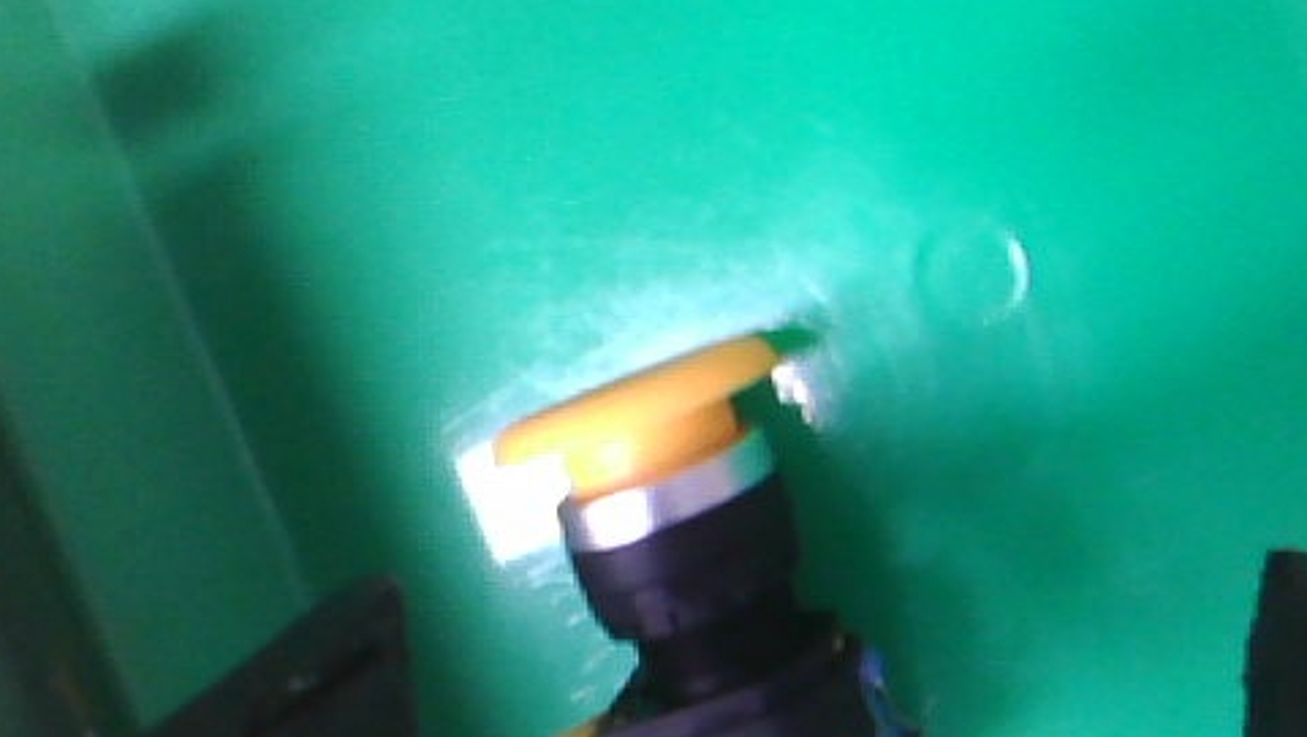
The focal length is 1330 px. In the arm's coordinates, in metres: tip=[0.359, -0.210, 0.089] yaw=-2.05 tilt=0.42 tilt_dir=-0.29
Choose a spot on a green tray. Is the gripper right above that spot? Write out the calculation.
Green tray: pixel (1186, 74)
Where the gripper would land: (898, 553)
Error right in the picture: about 0.043 m
Error up in the picture: about 0.066 m
Picture right, in the arm's axes = (cos(yaw), sin(yaw)) = (cos(-2.05), sin(-2.05)) = (-0.461, -0.887)
Picture up, in the arm's axes = (-sin(yaw), cos(yaw)) = (0.887, -0.461)
Move = error right * picture right + error up * picture up = 0.043 * (-0.461, -0.887) + 0.066 * (0.887, -0.461) = (0.039, -0.069) m
Target = tip + move = (0.359, -0.210) + (0.039, -0.069) = (0.398, -0.279) m
Distance to move = sqrt(0.039^2 + (-0.069)^2) = 0.079 m
Lined up (within 0.02 m)? 0.079 >= 0.02, so no
